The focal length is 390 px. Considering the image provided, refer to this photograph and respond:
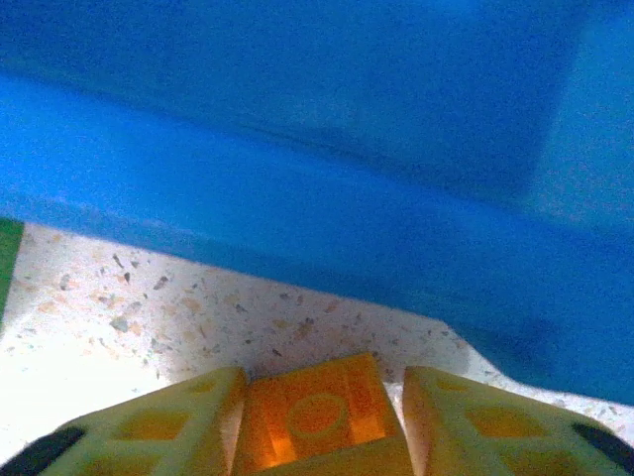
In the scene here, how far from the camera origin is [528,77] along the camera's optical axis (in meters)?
0.083

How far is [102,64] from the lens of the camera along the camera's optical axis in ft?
0.255

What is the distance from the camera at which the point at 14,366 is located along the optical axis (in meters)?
0.091

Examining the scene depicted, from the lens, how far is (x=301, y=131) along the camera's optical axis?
83 mm

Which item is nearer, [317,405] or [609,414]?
[317,405]

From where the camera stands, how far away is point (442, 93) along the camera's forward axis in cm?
8.3

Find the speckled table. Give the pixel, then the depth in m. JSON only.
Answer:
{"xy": [149, 317], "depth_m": 0.091}

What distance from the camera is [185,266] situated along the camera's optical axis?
0.089m

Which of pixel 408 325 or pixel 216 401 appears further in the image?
pixel 408 325

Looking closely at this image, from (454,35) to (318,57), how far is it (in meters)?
0.029

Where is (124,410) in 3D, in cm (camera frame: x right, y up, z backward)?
(-3.5, -3.0, -6.9)

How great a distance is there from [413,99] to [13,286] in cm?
9.9

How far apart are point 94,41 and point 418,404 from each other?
0.097 meters

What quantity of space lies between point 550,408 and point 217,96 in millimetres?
87

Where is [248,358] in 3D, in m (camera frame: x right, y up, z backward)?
(-0.017, -0.028, -0.095)

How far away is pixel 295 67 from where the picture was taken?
8.0 centimetres

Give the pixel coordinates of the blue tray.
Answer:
(297, 198)

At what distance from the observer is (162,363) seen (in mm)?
94
